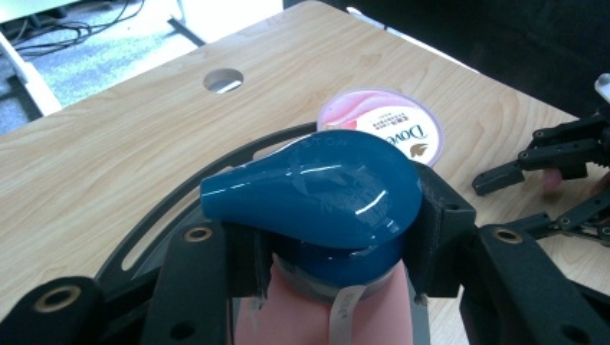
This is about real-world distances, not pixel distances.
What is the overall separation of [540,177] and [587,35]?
953 millimetres

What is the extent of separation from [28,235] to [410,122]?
324 millimetres

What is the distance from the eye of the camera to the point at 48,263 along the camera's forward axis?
9.53 inches

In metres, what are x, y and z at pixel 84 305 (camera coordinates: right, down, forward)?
(-0.038, 0.023, 0.053)

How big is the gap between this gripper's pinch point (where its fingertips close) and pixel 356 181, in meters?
0.042

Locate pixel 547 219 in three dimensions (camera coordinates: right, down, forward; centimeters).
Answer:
(17.8, 3.4, 22.8)

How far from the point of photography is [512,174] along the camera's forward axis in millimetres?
265

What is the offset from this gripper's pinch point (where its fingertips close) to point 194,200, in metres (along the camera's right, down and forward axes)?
(-0.103, 0.016, 0.152)

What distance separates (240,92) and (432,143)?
0.774 ft

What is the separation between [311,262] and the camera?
0.249ft

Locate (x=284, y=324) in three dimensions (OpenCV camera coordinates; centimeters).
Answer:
(-0.6, 4.0, 8.2)

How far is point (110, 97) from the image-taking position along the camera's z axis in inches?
14.41

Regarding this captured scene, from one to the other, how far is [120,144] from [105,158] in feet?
0.069

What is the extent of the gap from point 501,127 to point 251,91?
29.0 cm

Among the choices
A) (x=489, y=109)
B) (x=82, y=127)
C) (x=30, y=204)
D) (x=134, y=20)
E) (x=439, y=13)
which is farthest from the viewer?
(x=134, y=20)

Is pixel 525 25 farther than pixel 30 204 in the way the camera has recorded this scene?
Yes

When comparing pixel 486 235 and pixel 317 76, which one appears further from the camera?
pixel 317 76

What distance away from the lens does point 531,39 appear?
1018mm

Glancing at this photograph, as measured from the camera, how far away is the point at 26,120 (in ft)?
3.929

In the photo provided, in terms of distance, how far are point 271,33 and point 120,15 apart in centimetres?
171.4

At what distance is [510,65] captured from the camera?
110.3 cm

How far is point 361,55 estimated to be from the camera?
42.8 cm

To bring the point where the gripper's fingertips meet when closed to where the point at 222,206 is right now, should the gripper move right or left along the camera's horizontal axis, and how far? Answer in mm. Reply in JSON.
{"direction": "left", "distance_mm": 29}

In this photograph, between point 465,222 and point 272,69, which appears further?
point 272,69

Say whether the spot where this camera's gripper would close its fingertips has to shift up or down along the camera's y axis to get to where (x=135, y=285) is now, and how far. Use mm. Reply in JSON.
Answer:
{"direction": "down", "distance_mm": 17}

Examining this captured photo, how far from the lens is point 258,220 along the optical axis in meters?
0.073

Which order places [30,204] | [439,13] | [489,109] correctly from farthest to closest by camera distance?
[439,13], [489,109], [30,204]
